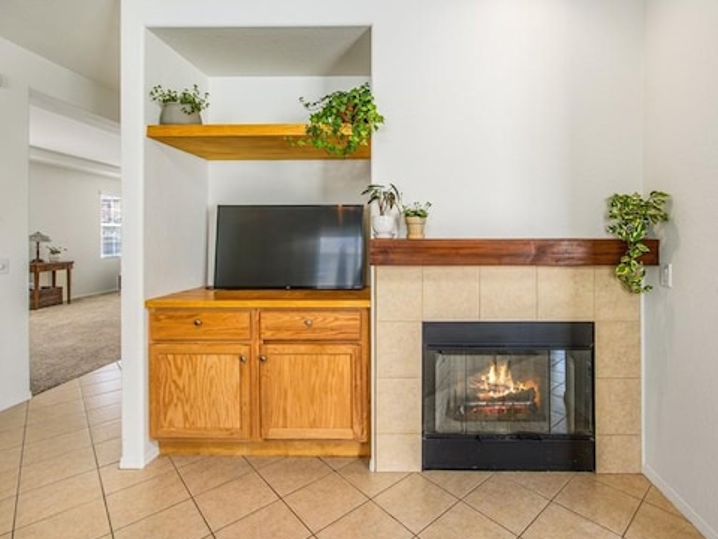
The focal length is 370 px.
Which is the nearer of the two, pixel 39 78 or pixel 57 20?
pixel 57 20

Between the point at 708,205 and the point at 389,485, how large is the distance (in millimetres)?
1964

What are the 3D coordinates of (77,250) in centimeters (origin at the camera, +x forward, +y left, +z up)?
(819, 552, 40)

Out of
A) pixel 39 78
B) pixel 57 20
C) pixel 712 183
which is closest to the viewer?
pixel 712 183

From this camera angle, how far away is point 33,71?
3.24 meters

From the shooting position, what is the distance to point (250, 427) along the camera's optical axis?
2.19 m

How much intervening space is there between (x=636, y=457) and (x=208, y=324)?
2439 millimetres

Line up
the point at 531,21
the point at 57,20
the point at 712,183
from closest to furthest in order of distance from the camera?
the point at 712,183, the point at 531,21, the point at 57,20

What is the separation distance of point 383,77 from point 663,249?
1723 millimetres

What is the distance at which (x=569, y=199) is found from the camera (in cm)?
192

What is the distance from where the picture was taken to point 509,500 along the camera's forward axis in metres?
1.75

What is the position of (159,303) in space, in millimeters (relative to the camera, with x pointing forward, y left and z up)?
(2227, 1081, -180)

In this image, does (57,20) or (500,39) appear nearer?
(500,39)

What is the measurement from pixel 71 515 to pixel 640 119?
3.43 m

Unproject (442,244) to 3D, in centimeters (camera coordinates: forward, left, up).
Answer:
(189, -44, 13)

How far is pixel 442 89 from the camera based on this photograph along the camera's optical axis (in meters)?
1.99

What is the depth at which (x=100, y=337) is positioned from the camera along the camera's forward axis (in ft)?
16.7

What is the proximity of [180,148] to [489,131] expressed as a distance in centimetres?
193

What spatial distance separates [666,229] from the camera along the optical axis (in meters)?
1.67

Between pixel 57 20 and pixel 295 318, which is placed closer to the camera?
pixel 295 318

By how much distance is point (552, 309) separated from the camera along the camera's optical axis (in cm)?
190

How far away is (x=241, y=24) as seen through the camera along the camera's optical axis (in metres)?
2.14

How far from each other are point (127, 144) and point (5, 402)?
2.34 metres
